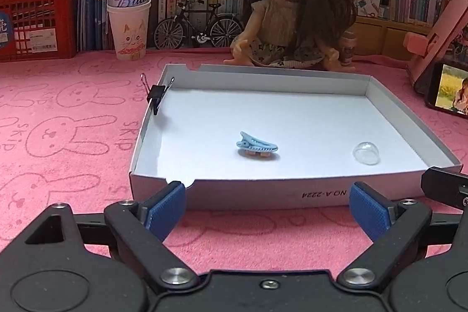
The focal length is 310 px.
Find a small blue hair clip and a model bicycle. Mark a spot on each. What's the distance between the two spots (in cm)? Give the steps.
Small blue hair clip: at (254, 146), depth ≈ 29.5 cm
Model bicycle: at (224, 27), depth ≈ 57.5 cm
Gap in the image plane ≈ 20.5 cm
Depth gap = 57.5 - 29.5 = 28.0 cm
Distance = √(gap in the image plane² + depth gap²) = √(20.5² + 28.0²) = 34.7 cm
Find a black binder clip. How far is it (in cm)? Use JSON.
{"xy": [157, 91], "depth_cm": 31.8}
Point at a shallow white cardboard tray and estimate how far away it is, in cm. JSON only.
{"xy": [316, 116], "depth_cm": 39.1}
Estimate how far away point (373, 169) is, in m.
0.305
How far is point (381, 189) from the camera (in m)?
0.251
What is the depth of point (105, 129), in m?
0.305
